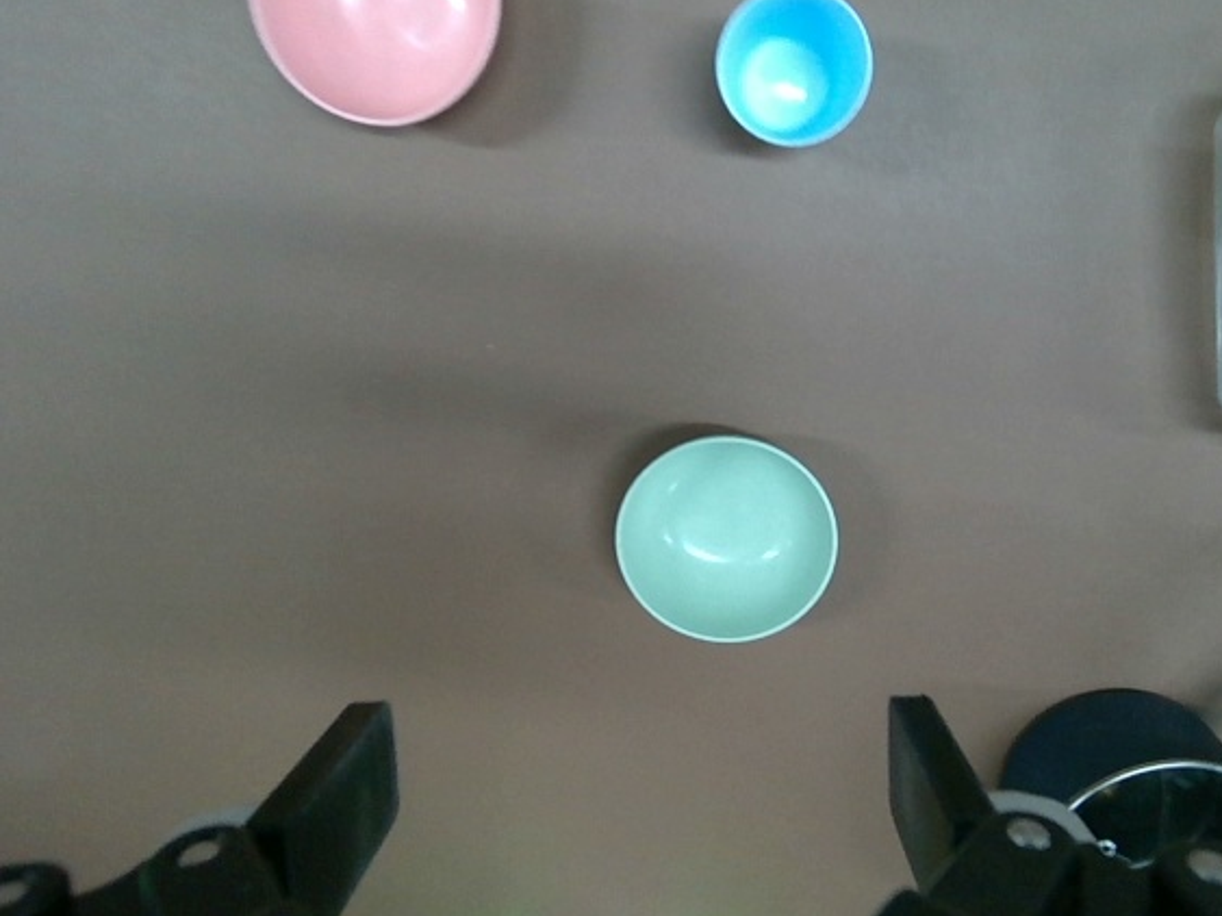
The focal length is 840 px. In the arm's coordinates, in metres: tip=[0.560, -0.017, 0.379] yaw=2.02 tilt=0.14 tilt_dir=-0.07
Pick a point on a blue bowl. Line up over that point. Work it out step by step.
Blue bowl: pixel (793, 61)
Spot straight below the gripper: (718, 353)
Offset right in the picture ≈ 0.044 m
Offset up in the picture ≈ 0.173 m
Picture right, in the arm's axes = (cos(yaw), sin(yaw)) = (cos(2.02), sin(2.02)) = (-0.434, 0.901)
Picture up, in the arm's axes = (-sin(yaw), cos(yaw)) = (-0.901, -0.434)
Move = offset right * picture right + offset up * picture up = 0.044 * (-0.434, 0.901) + 0.173 * (-0.901, -0.434) = (-0.175, -0.035) m
Target = tip + move = (0.560, -0.017) + (-0.175, -0.035) = (0.385, -0.052) m
Length of the move = sqrt((-0.175)^2 + (-0.035)^2) = 0.178 m
Lined up already (within 0.02 m)? 0.178 >= 0.02, so no
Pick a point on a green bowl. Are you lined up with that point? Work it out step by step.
Green bowl: pixel (726, 524)
Spot straight below the gripper: (718, 353)
Offset right in the picture ≈ 0.004 m
Offset up in the picture ≈ -0.113 m
Picture right, in the arm's axes = (cos(yaw), sin(yaw)) = (cos(2.02), sin(2.02)) = (-0.434, 0.901)
Picture up, in the arm's axes = (-sin(yaw), cos(yaw)) = (-0.901, -0.434)
Move = offset right * picture right + offset up * picture up = 0.004 * (-0.434, 0.901) + (-0.113) * (-0.901, -0.434) = (0.100, 0.053) m
Target = tip + move = (0.560, -0.017) + (0.100, 0.053) = (0.660, 0.036) m
Length of the move = sqrt(0.100^2 + 0.053^2) = 0.113 m
Lined up (within 0.02 m)? 0.113 >= 0.02, so no
